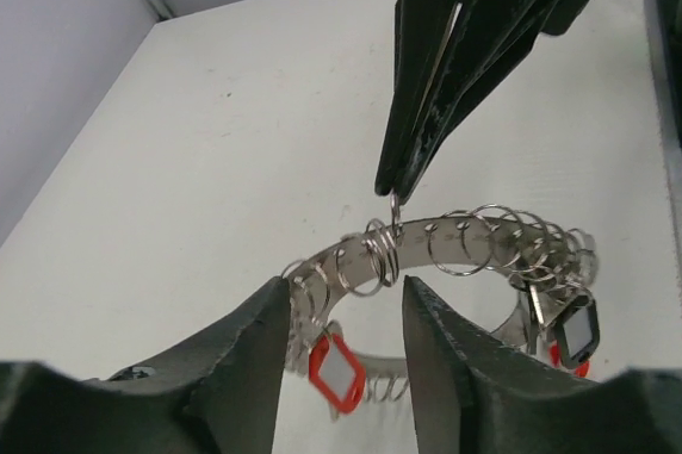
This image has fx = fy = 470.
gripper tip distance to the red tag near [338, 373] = 2 inches
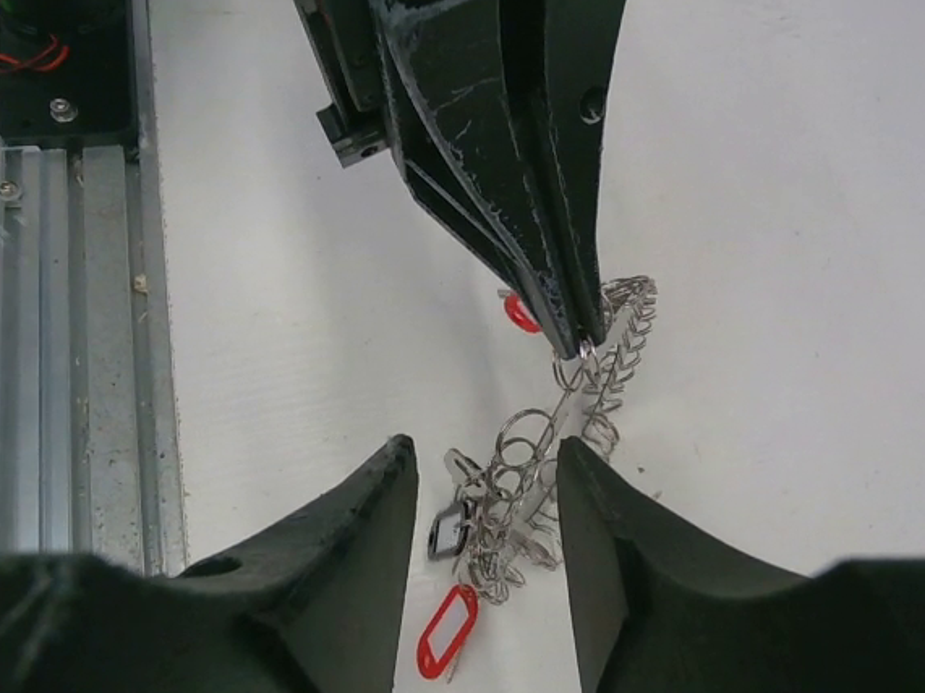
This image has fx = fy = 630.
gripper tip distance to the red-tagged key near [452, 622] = 7 inches
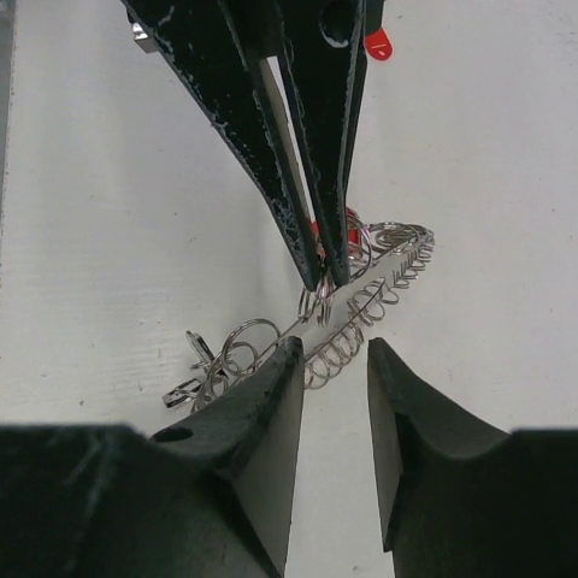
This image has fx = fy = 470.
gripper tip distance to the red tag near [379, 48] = 12 inches
